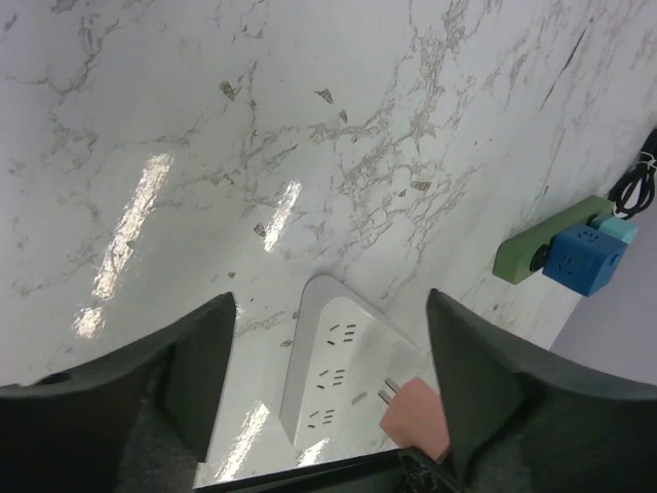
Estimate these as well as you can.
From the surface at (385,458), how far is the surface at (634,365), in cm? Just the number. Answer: 55.5
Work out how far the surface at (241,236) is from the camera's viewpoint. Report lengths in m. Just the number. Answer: 0.248
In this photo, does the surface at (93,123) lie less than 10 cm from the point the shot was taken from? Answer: no
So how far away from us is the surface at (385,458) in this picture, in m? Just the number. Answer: 0.533
